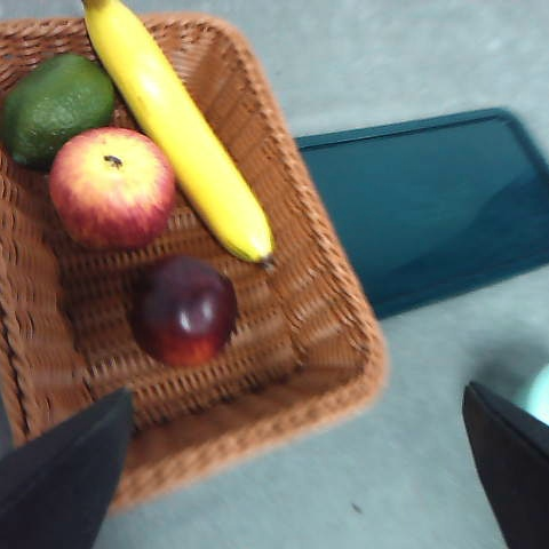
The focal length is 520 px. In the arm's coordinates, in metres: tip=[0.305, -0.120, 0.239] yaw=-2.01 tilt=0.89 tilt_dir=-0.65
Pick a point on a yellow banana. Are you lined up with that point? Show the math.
Yellow banana: at (166, 111)
Spot straight below the gripper: (214, 498)
Gap right in the picture ≈ -0.054 m
Gap up in the picture ≈ 0.220 m
Picture right, in the arm's axes = (cos(yaw), sin(yaw)) = (cos(-2.01), sin(-2.01)) = (-0.425, -0.905)
Picture up, in the arm's axes = (-sin(yaw), cos(yaw)) = (0.905, -0.425)
Move = gap right × picture right + gap up × picture up = -0.054 × (-0.425, -0.905) + 0.220 × (0.905, -0.425) = (0.222, -0.045) m
Target = tip + move = (0.305, -0.120) + (0.222, -0.045) = (0.527, -0.165) m
Distance to move = √(0.222² + (-0.045)²) = 0.227 m
Lined up (within 0.02 m)? 0.227 ≥ 0.02, so no
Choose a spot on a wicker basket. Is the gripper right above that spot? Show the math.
Wicker basket: at (303, 363)
Spot straight below the gripper: (214, 498)
Gap right in the picture ≈ 0.051 m
Gap up in the picture ≈ 0.080 m
Picture right, in the arm's axes = (cos(yaw), sin(yaw)) = (cos(-2.01), sin(-2.01)) = (-0.425, -0.905)
Picture up, in the arm's axes = (-sin(yaw), cos(yaw)) = (0.905, -0.425)
Move = gap right × picture right + gap up × picture up = 0.051 × (-0.425, -0.905) + 0.080 × (0.905, -0.425) = (0.051, -0.080) m
Target = tip + move = (0.305, -0.120) + (0.051, -0.080) = (0.356, -0.200) m
Distance to move = √(0.051² + (-0.080)²) = 0.095 m
Lined up (within 0.02 m)? 0.095 ≥ 0.02, so no
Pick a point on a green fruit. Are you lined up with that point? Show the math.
Green fruit: at (64, 100)
Spot straight below the gripper: (214, 498)
Gap right in the picture ≈ -0.112 m
Gap up in the picture ≈ 0.213 m
Picture right, in the arm's axes = (cos(yaw), sin(yaw)) = (cos(-2.01), sin(-2.01)) = (-0.425, -0.905)
Picture up, in the arm's axes = (-sin(yaw), cos(yaw)) = (0.905, -0.425)
Move = gap right × picture right + gap up × picture up = -0.112 × (-0.425, -0.905) + 0.213 × (0.905, -0.425) = (0.240, 0.011) m
Target = tip + move = (0.305, -0.120) + (0.240, 0.011) = (0.545, -0.109) m
Distance to move = √(0.240² + 0.011²) = 0.240 m
Lined up (within 0.02 m)? 0.240 ≥ 0.02, so no
